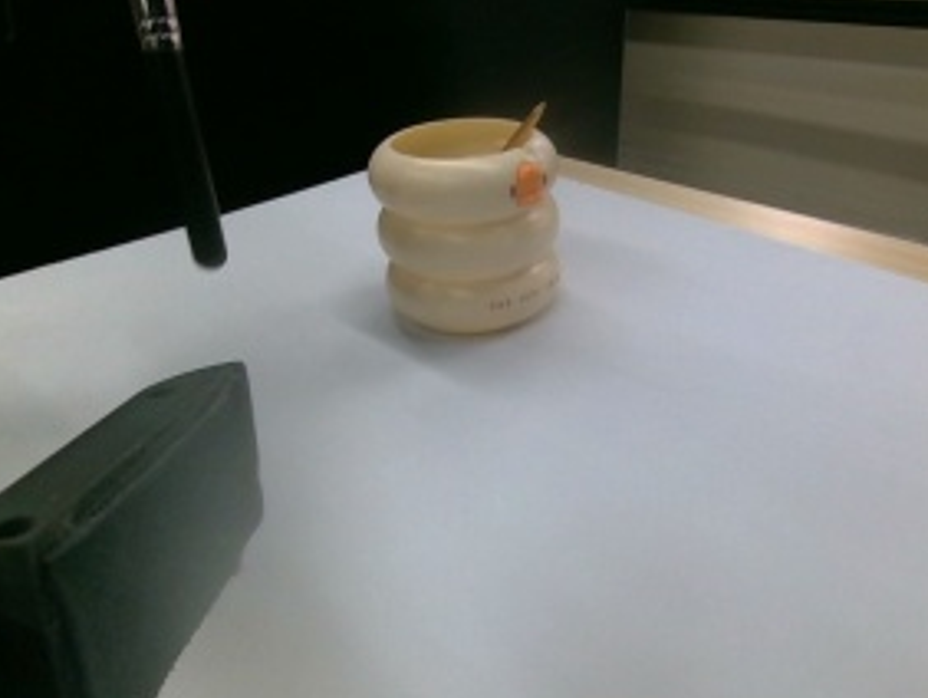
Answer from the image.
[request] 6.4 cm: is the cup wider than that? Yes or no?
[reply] yes
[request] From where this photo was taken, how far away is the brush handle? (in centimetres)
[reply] 23.3 cm
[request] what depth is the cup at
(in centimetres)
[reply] 36.7 cm
